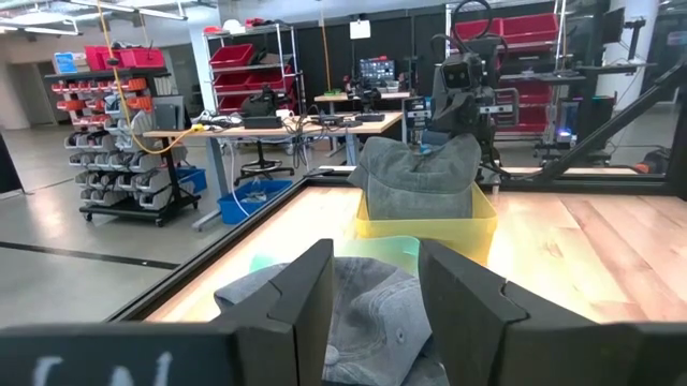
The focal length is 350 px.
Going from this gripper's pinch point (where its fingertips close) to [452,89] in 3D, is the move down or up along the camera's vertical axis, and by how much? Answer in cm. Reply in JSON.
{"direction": "up", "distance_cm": 19.3}

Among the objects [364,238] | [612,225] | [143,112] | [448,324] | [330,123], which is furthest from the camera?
[143,112]

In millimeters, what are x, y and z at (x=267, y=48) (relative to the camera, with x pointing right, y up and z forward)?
(-1174, 2202, 5155)

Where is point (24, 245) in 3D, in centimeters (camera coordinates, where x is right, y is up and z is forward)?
(-259.9, -39.1, 277.3)

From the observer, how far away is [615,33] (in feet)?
11.634

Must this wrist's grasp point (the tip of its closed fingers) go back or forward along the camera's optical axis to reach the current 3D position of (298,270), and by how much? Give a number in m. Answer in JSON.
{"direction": "back", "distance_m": 0.028}

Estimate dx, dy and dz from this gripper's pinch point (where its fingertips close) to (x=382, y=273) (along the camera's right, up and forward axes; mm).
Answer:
(21, -47, 188)

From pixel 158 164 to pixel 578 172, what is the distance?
3052mm

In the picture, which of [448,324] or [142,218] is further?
[142,218]

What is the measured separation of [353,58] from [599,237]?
194.86 inches

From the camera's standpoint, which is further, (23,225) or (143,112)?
(23,225)

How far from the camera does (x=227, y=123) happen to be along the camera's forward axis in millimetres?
2585

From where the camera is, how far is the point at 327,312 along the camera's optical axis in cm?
9.0

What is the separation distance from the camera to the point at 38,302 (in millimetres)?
2006

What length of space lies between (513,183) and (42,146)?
267.16 inches

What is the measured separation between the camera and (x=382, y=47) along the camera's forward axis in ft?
16.050

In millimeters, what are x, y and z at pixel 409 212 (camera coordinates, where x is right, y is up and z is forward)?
(88, -23, 486)

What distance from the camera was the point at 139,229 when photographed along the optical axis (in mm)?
2926

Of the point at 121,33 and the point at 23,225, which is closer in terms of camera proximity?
the point at 23,225

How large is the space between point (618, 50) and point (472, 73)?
4285 mm

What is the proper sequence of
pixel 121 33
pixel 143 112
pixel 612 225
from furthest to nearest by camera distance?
1. pixel 121 33
2. pixel 143 112
3. pixel 612 225

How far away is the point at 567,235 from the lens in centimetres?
52.6

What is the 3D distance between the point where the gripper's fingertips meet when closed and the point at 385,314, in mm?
157

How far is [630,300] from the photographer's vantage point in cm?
37.7

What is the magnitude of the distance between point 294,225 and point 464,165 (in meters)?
0.310

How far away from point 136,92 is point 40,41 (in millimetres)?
4097

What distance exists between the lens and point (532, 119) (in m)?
4.472
